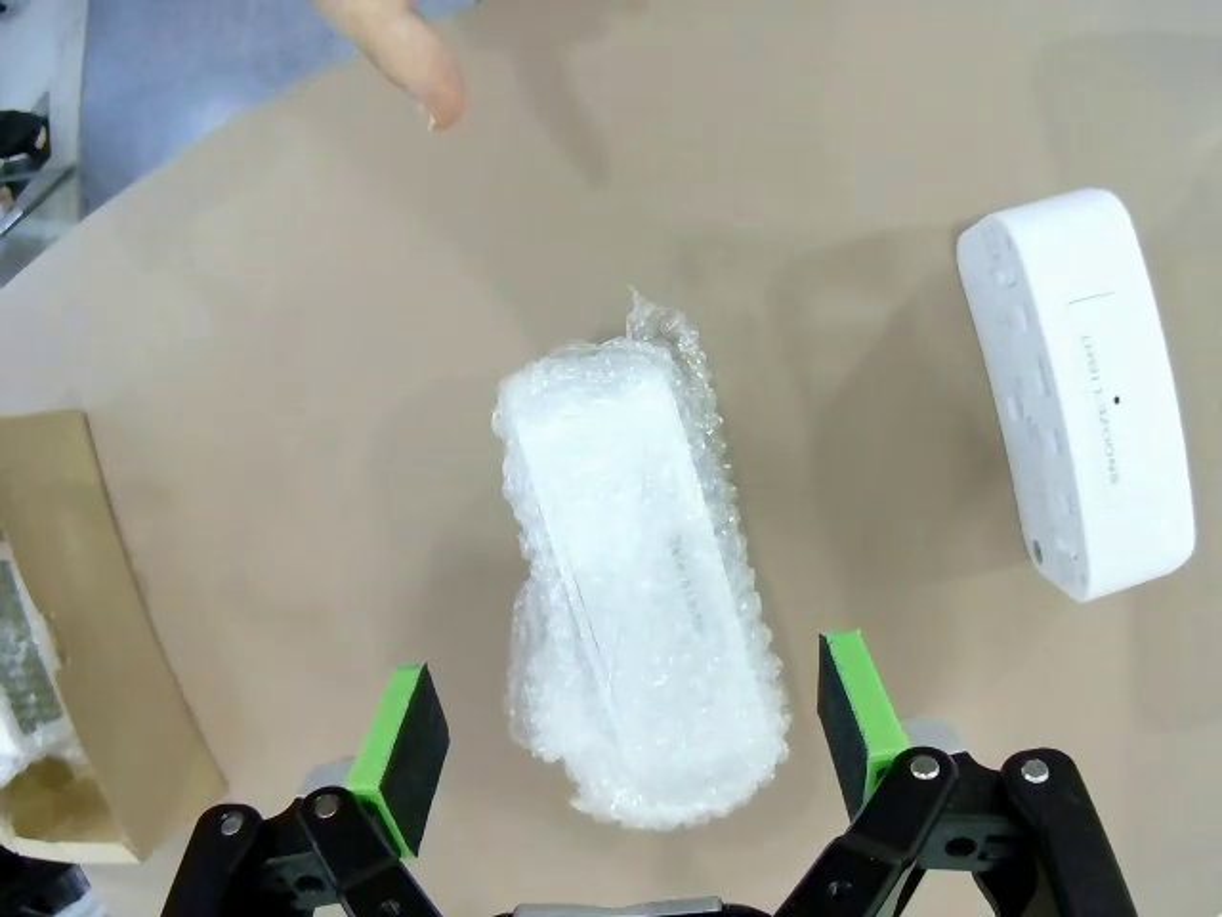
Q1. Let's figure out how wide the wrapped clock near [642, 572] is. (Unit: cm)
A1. Around 7.4 cm, I'd say.

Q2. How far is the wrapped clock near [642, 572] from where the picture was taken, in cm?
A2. Roughly 19.8 cm from the viewpoint.

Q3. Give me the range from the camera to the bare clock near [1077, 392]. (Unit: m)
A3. Maybe 0.180 m.

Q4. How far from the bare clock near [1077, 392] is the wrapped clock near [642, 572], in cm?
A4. 14.5 cm

